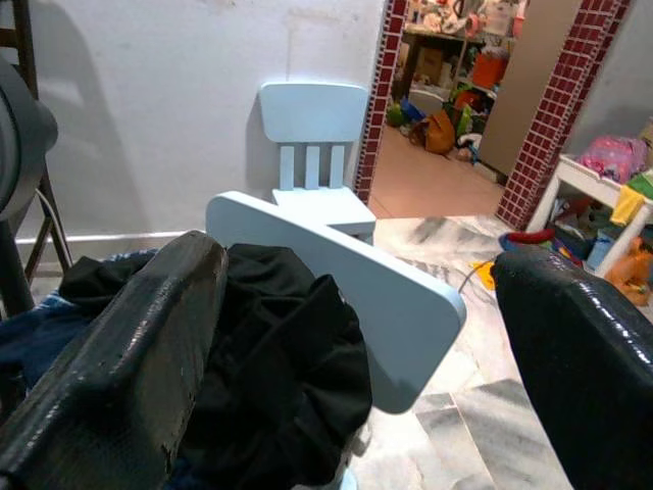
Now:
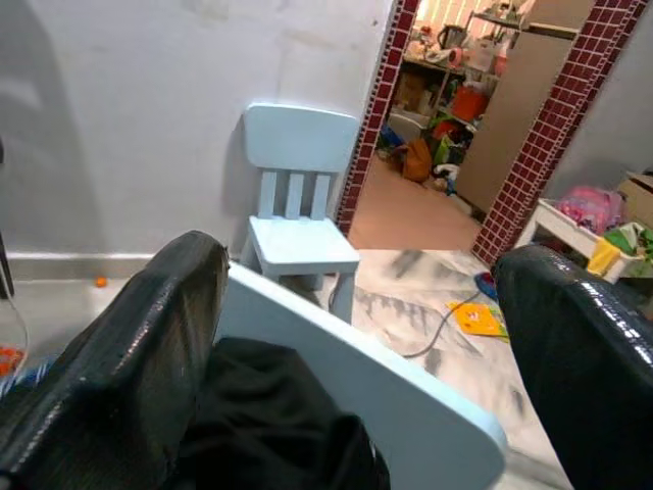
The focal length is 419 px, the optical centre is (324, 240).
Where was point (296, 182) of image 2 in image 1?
[313, 154]
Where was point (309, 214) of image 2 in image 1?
[328, 184]
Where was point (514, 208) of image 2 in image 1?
[536, 167]
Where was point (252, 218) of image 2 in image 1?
[275, 191]
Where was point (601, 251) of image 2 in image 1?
[625, 199]
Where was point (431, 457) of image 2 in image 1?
[406, 330]
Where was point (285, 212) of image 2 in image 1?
[305, 184]
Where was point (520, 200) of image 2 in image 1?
[541, 158]
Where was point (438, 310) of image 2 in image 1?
[461, 270]
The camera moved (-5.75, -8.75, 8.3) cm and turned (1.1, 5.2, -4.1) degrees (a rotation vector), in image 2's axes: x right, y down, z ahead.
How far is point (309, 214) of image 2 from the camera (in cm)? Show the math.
In image 1: (328, 184)
Lens distortion: small
Without the rotation = (328, 184) rotated by (-1.1, -5.2, 4.1) degrees = (294, 191)
Parallax in y = 191 - 214 = -23 px
Pixels from centre = 191 - 240 = -49 px
Depth = (focal length × move down - pixels from centre × move ahead) / parallax = (419 × (-8.75) - (-49) × 8.3) / (-23) = (-3666.25 - (-406.7)) / (-23) = -3259.55 / (-23) = 141.7 cm
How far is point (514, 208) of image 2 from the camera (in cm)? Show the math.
In image 1: (536, 167)
Lens distortion: small
Without the rotation = (536, 167) rotated by (-1.1, -5.2, 4.1) degrees = (494, 191)
Parallax in x = 494 - 514 = -20 px
Pixels from centre = 494 - 324 = 170 px
Depth = (focal length × move right - pixels from centre × move ahead) / parallax = (419 × (-5.75) - 170 × 8.3) / (-20) = (-2409.25 - 1411) / (-20) = -3820.25 / (-20) = 191.0 cm
